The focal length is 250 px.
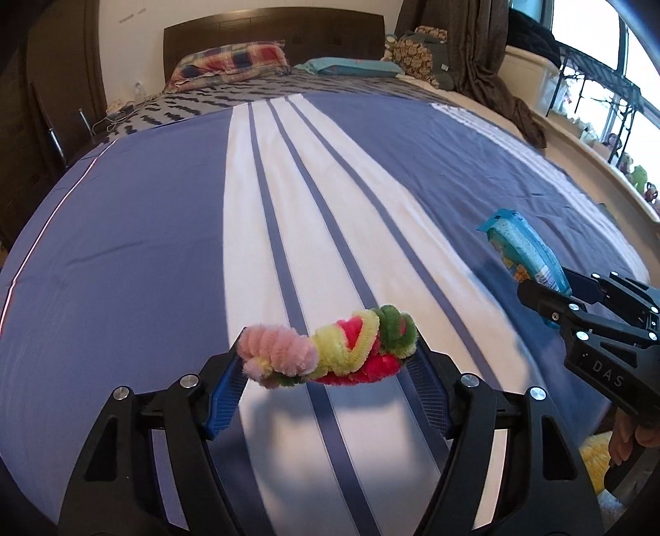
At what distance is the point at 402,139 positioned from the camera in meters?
0.39

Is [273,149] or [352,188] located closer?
[352,188]

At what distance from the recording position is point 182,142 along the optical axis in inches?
15.39

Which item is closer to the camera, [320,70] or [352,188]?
[352,188]

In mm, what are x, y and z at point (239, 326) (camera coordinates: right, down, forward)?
(-61, 40, 160)

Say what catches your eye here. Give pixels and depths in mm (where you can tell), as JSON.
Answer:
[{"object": "wrapper", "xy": [524, 255], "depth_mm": 131}, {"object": "window ledge", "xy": [599, 173]}]

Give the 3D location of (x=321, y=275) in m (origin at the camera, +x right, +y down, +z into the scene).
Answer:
(-0.007, 0.007, 0.192)

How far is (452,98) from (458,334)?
128.6 cm

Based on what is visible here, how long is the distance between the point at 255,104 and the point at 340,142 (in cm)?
38.9

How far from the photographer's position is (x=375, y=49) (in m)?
1.28

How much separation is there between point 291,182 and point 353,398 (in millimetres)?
235

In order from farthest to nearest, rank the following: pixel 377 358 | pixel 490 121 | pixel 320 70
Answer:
pixel 320 70 → pixel 490 121 → pixel 377 358

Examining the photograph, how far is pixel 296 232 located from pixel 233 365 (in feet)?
0.50

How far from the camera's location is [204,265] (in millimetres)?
193

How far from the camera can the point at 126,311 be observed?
0.16 meters

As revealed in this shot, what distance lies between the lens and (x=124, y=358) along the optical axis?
5.15 inches

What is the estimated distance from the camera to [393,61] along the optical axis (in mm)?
1297

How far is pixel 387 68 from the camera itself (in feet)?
3.70
